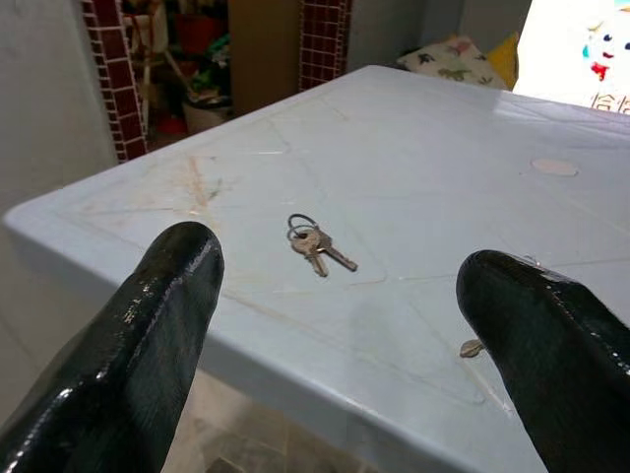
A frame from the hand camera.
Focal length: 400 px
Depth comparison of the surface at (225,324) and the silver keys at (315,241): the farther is the silver keys at (315,241).
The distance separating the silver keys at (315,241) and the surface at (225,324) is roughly 93 millimeters.
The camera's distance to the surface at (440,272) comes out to 285 millimeters.
